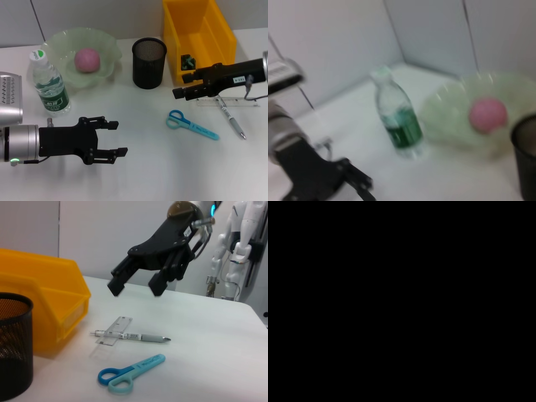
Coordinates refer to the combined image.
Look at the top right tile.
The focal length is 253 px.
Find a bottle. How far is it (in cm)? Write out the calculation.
Pixel: (398, 121)
Opposite edges: (380, 119), (412, 106)
Size in the image = √((412 - 380)² + (119 - 106)²) = 35 px
True size ≈ 5.9 cm
Depth = focal length · true size / size in the image = 253 · 5.9 / 35 = 42.6 cm
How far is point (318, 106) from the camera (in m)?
0.782
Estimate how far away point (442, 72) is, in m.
0.737
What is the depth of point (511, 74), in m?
0.492
